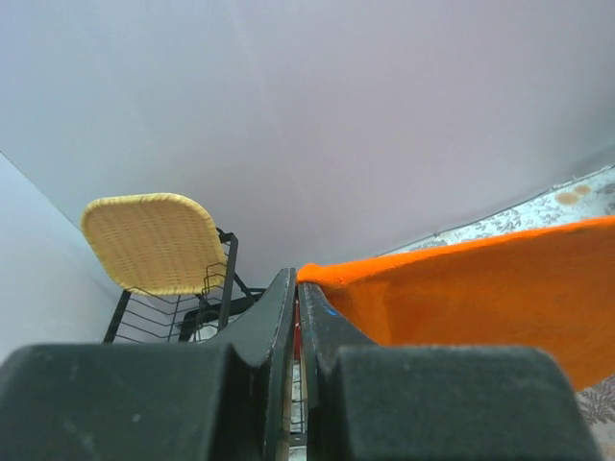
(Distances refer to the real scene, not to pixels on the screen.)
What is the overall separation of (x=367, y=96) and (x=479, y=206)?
380 millimetres

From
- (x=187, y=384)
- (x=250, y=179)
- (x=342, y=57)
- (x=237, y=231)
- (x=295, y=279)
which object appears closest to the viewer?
(x=187, y=384)

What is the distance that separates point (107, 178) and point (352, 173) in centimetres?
41.6

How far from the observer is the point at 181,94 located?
0.547m

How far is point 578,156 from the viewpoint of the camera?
78.1cm

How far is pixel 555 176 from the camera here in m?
0.801

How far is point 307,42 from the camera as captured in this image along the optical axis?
0.541 meters

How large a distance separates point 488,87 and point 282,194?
40.2cm

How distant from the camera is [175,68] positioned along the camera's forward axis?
0.525 m

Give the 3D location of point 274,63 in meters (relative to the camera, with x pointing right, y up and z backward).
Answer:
(-0.037, 0.249, -0.549)

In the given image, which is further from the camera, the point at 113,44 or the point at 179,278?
the point at 179,278

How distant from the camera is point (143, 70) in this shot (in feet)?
1.700

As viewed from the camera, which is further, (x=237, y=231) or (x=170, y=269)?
(x=237, y=231)

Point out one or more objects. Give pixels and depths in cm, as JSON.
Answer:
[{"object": "woven yellow lid", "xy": [155, 241], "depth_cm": 57.4}]

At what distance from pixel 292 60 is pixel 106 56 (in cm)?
25.4

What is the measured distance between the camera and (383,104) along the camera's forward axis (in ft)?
2.039

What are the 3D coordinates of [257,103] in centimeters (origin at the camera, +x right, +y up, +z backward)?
(-6.6, 20.1, -57.8)

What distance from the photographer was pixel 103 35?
483 mm
